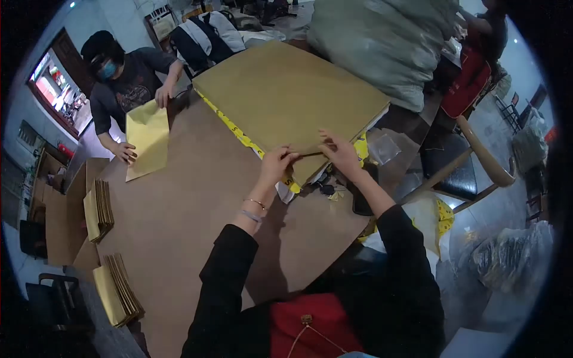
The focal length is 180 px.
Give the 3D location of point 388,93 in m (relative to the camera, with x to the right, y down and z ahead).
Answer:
(0.428, -0.355, 0.576)

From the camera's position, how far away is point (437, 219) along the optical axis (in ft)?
2.467

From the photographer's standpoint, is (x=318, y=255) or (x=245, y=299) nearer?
(x=245, y=299)

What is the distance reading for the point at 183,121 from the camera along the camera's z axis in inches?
26.52

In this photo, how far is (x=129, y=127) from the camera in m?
0.604

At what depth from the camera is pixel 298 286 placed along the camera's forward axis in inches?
16.75

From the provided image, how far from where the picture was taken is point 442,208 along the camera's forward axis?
25.87 inches

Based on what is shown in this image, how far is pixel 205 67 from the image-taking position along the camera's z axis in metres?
0.902

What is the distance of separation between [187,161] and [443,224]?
1.376 m

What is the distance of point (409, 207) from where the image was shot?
86.6 centimetres

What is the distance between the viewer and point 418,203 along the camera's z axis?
83.5 cm

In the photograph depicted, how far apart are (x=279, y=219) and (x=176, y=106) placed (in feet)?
2.239

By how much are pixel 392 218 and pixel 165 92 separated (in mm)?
922

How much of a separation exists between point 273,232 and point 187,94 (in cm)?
76.7

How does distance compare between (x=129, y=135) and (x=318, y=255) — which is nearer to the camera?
(x=318, y=255)

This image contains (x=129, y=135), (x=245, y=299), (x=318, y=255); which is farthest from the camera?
(x=129, y=135)

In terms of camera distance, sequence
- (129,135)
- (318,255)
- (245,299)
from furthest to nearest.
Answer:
(129,135) → (318,255) → (245,299)

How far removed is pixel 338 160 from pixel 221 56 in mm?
1019

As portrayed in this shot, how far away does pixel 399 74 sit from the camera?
0.530 m

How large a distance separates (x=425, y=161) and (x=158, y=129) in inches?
47.27

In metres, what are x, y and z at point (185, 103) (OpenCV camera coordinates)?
(-0.437, -0.358, 0.697)

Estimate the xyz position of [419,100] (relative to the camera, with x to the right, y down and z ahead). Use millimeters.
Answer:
(610, -363, 575)
